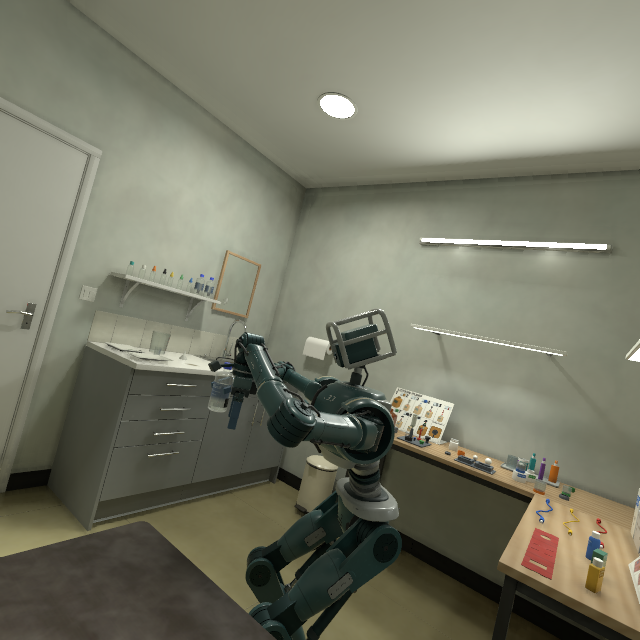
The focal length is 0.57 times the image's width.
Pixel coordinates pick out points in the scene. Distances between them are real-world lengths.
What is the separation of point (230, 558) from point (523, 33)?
2.858 meters

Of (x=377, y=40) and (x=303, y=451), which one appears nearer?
(x=377, y=40)

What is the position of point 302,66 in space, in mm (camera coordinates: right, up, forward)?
(-96, 1394, 2071)

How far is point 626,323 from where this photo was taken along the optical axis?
213.9 centimetres

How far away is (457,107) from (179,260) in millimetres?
2067

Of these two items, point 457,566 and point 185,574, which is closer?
point 185,574

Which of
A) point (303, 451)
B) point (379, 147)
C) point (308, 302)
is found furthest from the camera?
point (308, 302)

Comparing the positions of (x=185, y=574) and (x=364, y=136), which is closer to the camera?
(x=185, y=574)

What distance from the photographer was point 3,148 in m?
1.908

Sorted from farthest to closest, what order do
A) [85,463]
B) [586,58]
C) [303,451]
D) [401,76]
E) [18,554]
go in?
[303,451] > [85,463] > [401,76] > [586,58] > [18,554]

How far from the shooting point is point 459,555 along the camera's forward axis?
2.398m

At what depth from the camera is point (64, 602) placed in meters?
0.602

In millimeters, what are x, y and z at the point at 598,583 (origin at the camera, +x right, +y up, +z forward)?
(717, -679, 970)

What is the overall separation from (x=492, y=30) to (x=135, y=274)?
237.2 cm

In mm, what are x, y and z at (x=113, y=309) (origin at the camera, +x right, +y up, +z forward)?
(-1351, 69, 2463)

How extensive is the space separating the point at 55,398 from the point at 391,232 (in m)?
2.632

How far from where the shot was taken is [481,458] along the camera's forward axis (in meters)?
2.292

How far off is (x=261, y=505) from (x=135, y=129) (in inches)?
105.71

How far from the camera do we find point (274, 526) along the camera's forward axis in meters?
2.487

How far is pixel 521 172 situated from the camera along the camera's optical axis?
2.567 meters

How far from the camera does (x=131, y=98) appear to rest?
92.22 inches

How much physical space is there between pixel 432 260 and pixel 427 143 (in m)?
0.819

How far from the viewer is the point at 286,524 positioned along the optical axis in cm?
255.1
